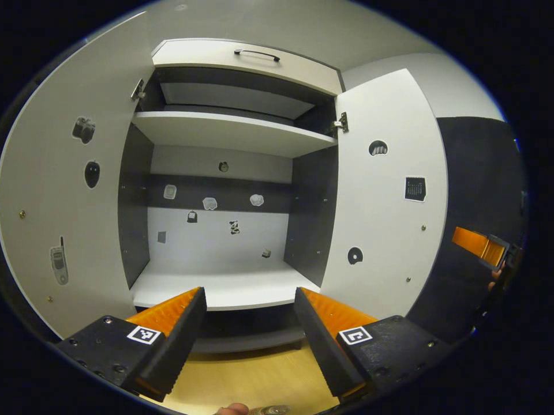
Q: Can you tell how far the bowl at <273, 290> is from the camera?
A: Not in view
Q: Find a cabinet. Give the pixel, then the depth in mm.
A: <229, 132>, 400 mm
